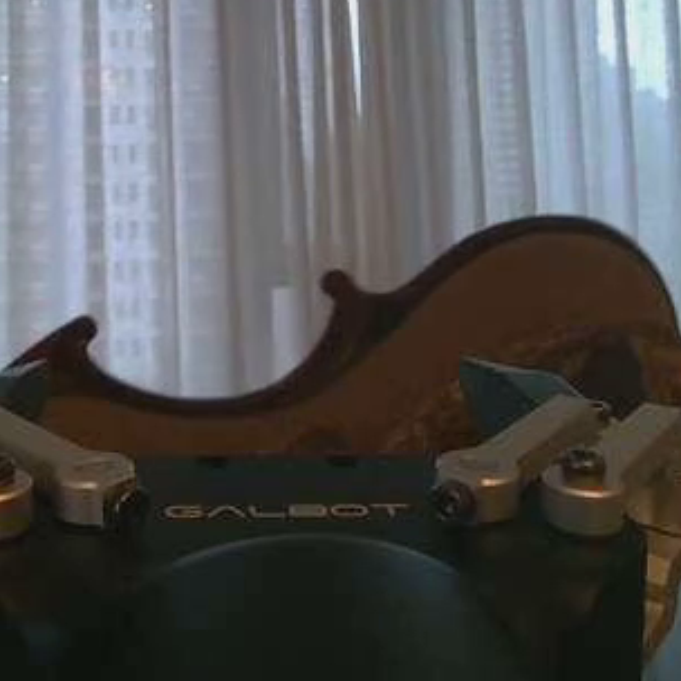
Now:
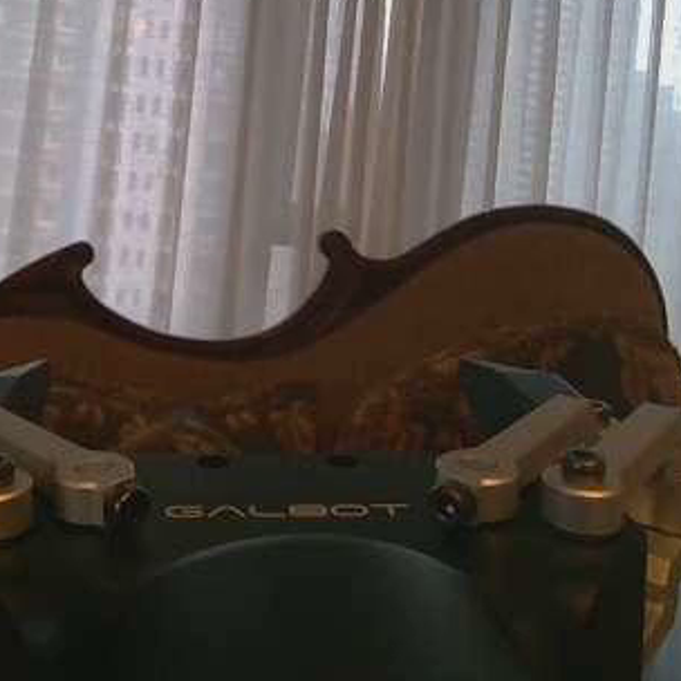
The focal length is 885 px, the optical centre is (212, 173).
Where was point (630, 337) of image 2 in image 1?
[645, 339]
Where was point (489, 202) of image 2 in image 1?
[482, 220]
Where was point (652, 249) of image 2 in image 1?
[648, 241]
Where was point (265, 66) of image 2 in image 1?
[241, 110]
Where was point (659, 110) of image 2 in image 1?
[635, 103]
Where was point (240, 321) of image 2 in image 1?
[252, 373]
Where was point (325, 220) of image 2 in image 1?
[323, 259]
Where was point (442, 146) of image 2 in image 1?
[427, 167]
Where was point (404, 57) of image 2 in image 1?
[377, 83]
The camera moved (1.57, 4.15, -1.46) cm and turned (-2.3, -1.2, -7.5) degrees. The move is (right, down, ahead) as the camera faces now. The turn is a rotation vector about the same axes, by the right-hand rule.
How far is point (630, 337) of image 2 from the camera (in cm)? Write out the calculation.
Same point in image 1: (645, 339)
Lens distortion: small
Without the rotation = (645, 339) rotated by (2.3, 1.2, 7.5) degrees = (641, 360)
Parallax in y = 360 - 337 = 23 px
Pixels from centre = 360 - 173 = 187 px
Depth = (focal length * move down - pixels from centre * move ahead) / parallax = (885 * 4.15 - 187 * (-1.46)) / 23 = (3672.75 - (-273.02)) / 23 = 3945.77 / 23 = 171.6 cm
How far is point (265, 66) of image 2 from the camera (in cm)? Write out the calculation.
Same point in image 1: (241, 110)
Lens distortion: small
Without the rotation = (241, 110) rotated by (2.3, 1.2, 7.5) degrees = (270, 80)
Parallax in y = 80 - 66 = 14 px
Pixels from centre = 80 - 173 = -93 px
Depth = (focal length * move down - pixels from centre * move ahead) / parallax = (885 * 4.15 - (-93) * (-1.46)) / 14 = (3672.75 - 135.78) / 14 = 3536.97 / 14 = 252.6 cm
